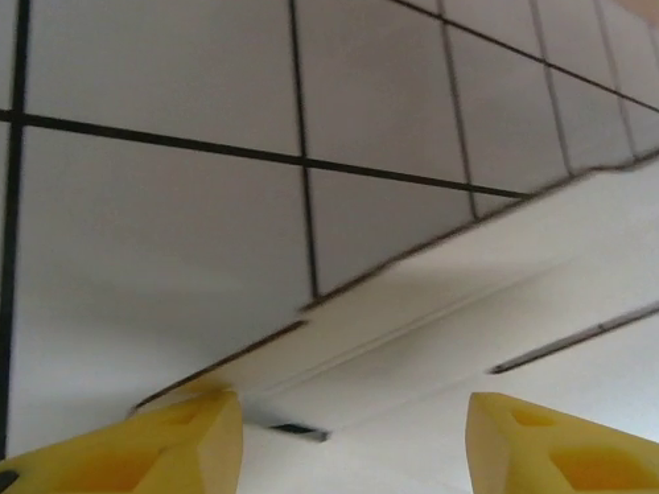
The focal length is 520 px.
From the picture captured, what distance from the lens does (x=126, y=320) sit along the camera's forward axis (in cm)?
16.1

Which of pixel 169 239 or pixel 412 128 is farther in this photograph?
pixel 412 128

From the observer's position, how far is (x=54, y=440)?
0.144 m

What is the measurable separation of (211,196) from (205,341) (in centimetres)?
5.0

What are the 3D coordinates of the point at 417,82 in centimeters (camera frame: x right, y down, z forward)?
(4.5, -8.4, 26.2)

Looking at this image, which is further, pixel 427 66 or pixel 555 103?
pixel 555 103

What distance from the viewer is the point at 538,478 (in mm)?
63

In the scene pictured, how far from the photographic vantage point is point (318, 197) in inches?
8.33

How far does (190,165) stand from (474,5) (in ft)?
0.724

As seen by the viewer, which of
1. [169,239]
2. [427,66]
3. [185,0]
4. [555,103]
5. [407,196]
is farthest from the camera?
[555,103]

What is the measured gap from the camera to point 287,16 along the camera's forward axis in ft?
0.732

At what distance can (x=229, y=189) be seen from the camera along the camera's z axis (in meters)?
0.189

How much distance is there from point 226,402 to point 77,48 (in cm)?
13.9

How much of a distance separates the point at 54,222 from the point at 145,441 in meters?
0.104

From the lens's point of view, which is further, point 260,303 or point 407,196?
point 407,196

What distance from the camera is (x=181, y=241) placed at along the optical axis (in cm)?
17.6

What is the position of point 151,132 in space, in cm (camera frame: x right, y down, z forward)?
(-6.1, -3.9, 17.8)

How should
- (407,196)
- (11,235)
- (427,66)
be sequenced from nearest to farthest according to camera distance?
(11,235), (407,196), (427,66)

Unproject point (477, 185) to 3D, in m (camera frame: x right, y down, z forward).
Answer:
(0.078, -0.032, 0.271)

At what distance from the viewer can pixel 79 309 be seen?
15.4cm

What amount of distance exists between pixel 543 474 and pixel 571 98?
1.135 ft

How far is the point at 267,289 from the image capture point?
0.622 ft

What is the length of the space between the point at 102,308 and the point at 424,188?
151mm
